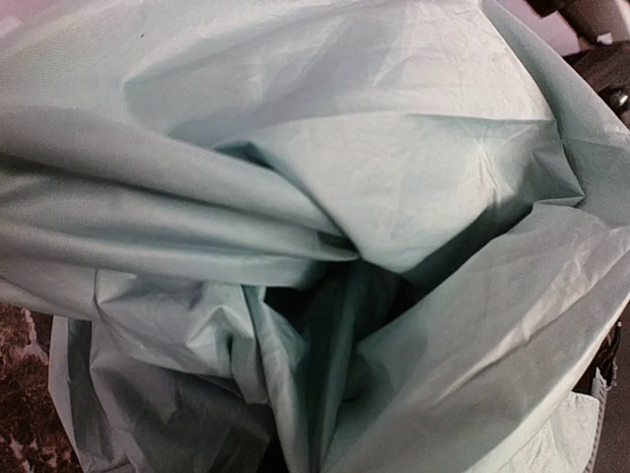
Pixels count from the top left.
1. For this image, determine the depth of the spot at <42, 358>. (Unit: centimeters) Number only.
13.7
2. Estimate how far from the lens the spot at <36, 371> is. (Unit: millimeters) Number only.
132
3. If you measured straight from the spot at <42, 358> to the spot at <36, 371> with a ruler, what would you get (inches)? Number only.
0.3
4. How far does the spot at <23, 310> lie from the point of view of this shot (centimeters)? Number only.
14.3
